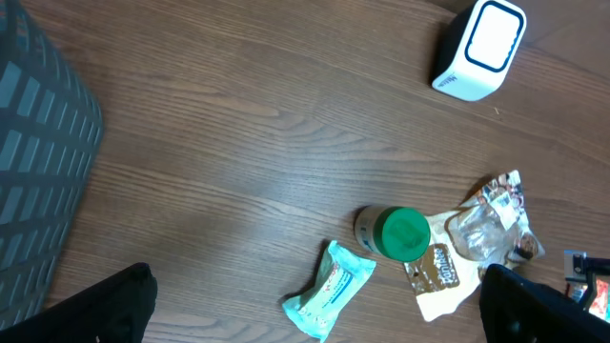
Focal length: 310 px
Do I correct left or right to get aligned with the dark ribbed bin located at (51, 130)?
Left
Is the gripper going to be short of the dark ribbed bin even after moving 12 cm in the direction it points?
Yes
